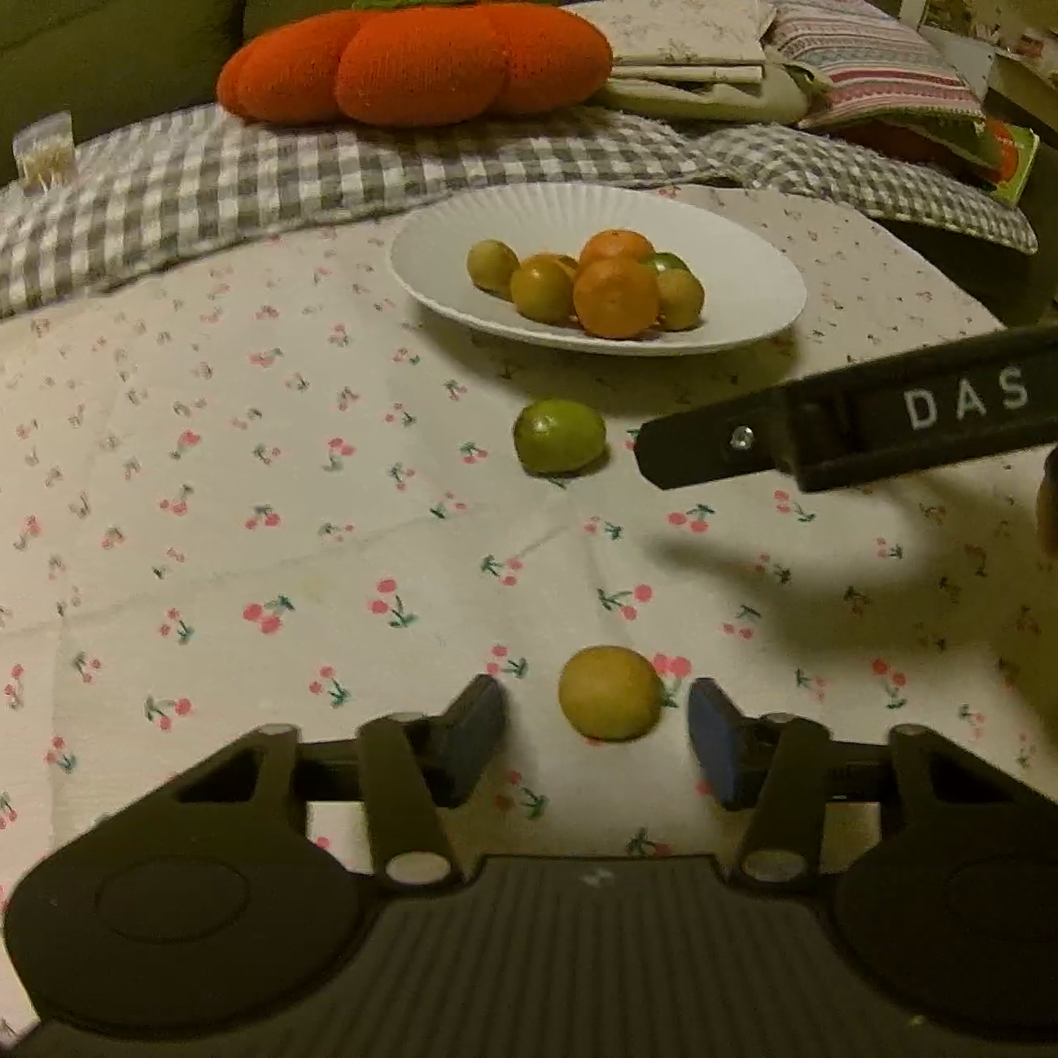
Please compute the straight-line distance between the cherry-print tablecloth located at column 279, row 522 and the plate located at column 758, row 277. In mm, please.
266 millimeters
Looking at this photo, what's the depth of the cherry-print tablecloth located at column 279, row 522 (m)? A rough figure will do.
0.20 meters
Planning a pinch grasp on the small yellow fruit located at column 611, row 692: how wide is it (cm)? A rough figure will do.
3 centimeters
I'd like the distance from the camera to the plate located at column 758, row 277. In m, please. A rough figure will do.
0.30 meters
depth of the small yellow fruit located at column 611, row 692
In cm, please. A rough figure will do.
15 centimeters
